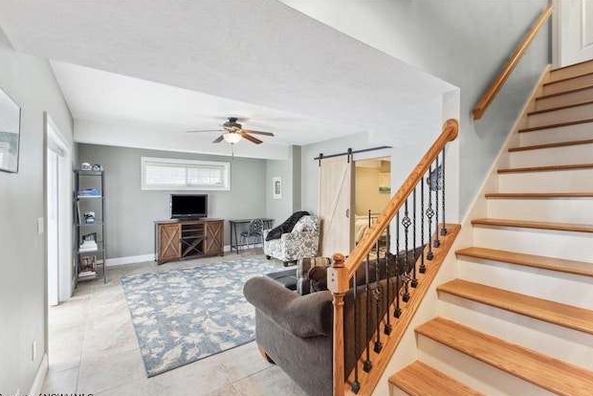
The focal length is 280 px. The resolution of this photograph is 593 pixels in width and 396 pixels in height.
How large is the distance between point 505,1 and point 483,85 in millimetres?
818

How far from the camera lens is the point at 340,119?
2765mm

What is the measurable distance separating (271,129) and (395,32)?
11.8 feet

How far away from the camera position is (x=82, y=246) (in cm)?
443

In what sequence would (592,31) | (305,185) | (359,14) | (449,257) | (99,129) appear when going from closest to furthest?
(359,14) < (449,257) < (592,31) < (99,129) < (305,185)

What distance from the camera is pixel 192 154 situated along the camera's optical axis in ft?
21.1

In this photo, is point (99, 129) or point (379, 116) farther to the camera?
point (99, 129)

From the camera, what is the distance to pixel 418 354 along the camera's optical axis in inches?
68.3

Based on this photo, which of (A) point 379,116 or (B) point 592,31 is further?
(B) point 592,31

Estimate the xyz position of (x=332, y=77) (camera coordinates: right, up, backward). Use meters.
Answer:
(0.23, 0.77, -1.82)

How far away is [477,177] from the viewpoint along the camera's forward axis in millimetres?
2146

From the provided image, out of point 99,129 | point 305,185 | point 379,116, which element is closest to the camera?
point 379,116

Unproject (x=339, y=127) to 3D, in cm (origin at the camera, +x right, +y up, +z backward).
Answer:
(72, 120, -483)

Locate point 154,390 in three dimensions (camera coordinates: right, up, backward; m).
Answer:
(-1.03, -1.40, -2.03)

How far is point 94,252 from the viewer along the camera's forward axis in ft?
16.1

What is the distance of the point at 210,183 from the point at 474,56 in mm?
5802

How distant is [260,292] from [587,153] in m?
2.64

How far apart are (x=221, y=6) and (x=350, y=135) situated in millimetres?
4422

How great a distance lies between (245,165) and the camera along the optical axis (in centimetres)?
723

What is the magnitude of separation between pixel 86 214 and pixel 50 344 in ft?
8.34

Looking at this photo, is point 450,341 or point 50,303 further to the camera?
point 50,303

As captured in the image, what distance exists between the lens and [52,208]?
3.65 meters

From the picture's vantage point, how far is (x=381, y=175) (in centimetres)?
824
